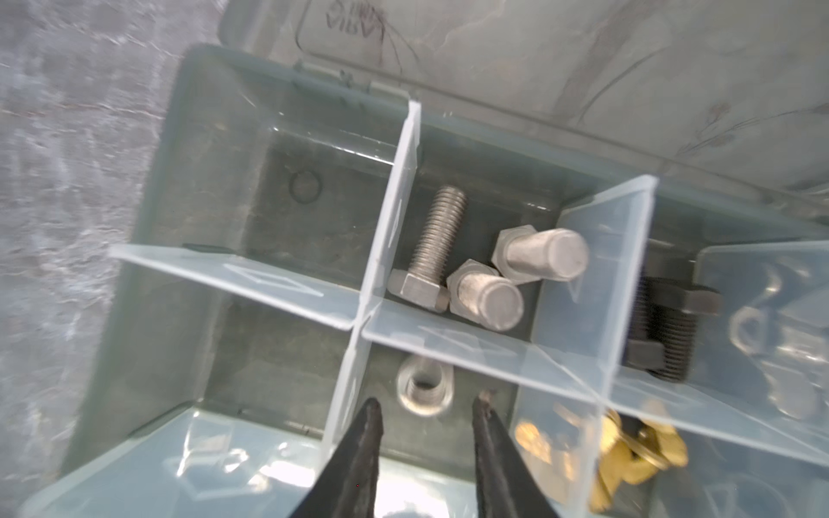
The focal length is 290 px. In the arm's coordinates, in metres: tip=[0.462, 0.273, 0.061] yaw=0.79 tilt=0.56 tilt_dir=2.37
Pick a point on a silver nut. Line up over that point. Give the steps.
Silver nut: at (423, 389)
Spot straight below the gripper: (422, 375)
Gap right in the image ≈ 0.000 m
Gap up in the image ≈ -0.006 m
Image right, in the arm's axes = (cos(yaw), sin(yaw)) = (cos(0.79), sin(0.79)) = (0.704, 0.710)
Image up, in the arm's axes = (-sin(yaw), cos(yaw)) = (-0.710, 0.704)
Move = gap right × image right + gap up × image up = 0.000 × (0.704, 0.710) + (-0.006) × (-0.710, 0.704) = (0.004, -0.004) m
Goal = tip + move = (0.462, 0.273) + (0.004, -0.004) = (0.466, 0.269) m
Distance to move = √(0.004² + (-0.004)²) = 0.006 m
Lined up already (within 0.02 m)? 0.006 < 0.02, so yes
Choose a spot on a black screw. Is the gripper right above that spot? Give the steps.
Black screw: at (664, 323)
Spot straight below the gripper: (422, 375)
Gap right in the image ≈ 0.103 m
Gap up in the image ≈ 0.023 m
Image right, in the arm's axes = (cos(yaw), sin(yaw)) = (cos(0.79), sin(0.79)) = (0.704, 0.710)
Image up, in the arm's axes = (-sin(yaw), cos(yaw)) = (-0.710, 0.704)
Move = gap right × image right + gap up × image up = 0.103 × (0.704, 0.710) + 0.023 × (-0.710, 0.704) = (0.056, 0.089) m
Goal = tip + move = (0.462, 0.273) + (0.056, 0.089) = (0.518, 0.362) m
Distance to move = √(0.056² + 0.089²) = 0.105 m
Lined up (within 0.02 m)? 0.105 ≥ 0.02, so no
